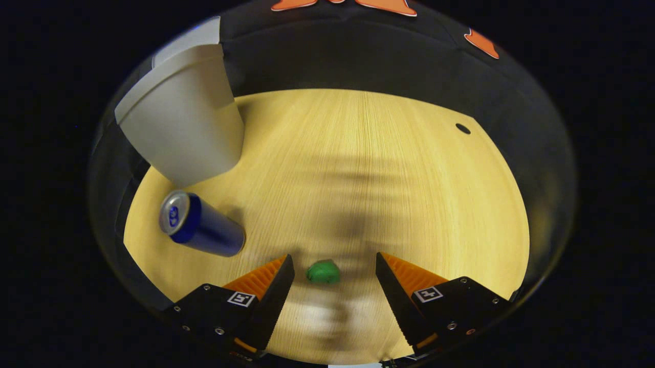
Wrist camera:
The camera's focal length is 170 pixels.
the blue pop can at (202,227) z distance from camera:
4.6 in
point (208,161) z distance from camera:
8.9 in
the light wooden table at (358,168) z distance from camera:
9.9 in
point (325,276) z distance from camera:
6.2 in
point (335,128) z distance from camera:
12.2 in
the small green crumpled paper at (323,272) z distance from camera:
6.2 in
